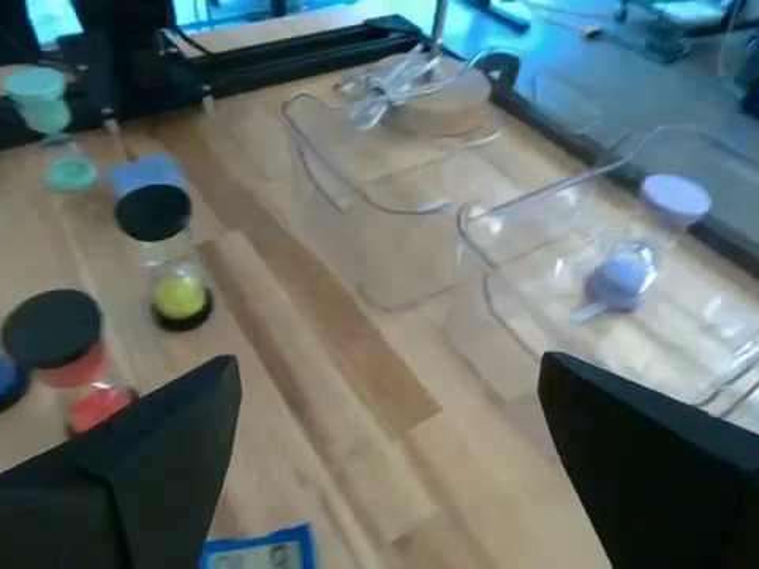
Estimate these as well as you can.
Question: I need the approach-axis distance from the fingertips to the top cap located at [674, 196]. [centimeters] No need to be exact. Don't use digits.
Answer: Twenty-five centimetres.

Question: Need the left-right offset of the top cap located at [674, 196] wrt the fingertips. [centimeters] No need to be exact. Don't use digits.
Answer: Right twenty-one centimetres.

